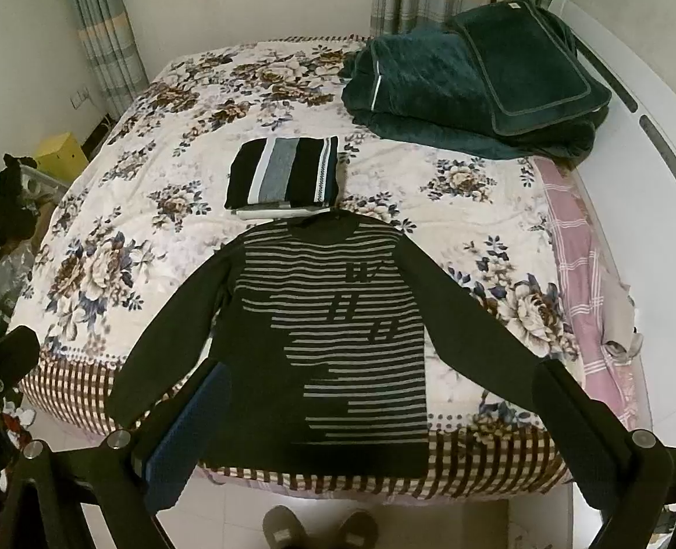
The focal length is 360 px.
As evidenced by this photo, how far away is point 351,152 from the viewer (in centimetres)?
103.3

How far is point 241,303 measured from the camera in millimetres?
782

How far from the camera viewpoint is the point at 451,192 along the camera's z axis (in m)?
0.950

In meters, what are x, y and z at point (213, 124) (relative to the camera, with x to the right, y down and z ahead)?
(-0.450, -0.516, 1.132)

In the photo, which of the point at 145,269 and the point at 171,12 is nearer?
the point at 145,269

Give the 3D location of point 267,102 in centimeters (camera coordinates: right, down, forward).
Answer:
(-26.8, -61.2, 117.8)

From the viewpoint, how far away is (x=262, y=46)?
1.425m

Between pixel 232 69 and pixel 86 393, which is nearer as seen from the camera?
pixel 86 393

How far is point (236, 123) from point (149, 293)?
0.655 m

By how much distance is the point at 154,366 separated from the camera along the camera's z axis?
2.259ft

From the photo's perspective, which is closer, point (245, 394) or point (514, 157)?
point (245, 394)

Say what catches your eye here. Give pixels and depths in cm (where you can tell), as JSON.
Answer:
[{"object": "dark long-sleeved sweater", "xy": [335, 323]}, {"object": "floral bedspread", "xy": [152, 189], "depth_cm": 99.1}]

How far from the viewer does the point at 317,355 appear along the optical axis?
0.721 metres

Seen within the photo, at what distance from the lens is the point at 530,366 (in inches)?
26.73

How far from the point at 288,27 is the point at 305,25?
0.301 ft

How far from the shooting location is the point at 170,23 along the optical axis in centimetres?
154.5

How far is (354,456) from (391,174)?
743mm

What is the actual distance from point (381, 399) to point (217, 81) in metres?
1.353
